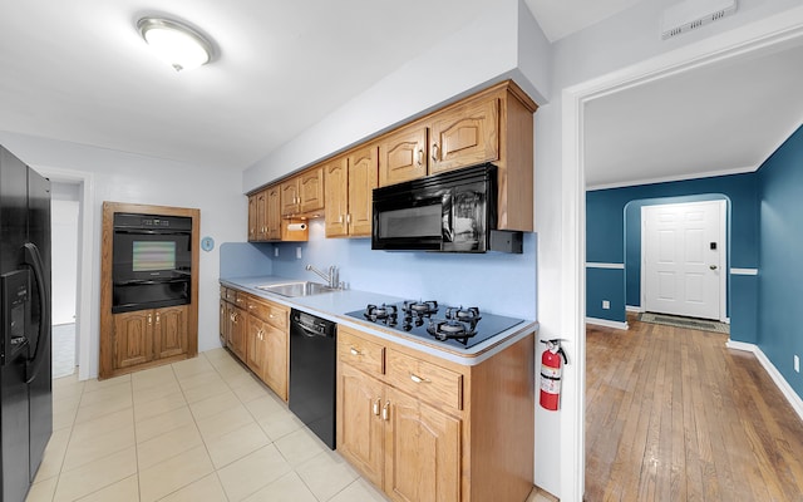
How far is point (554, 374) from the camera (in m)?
1.55
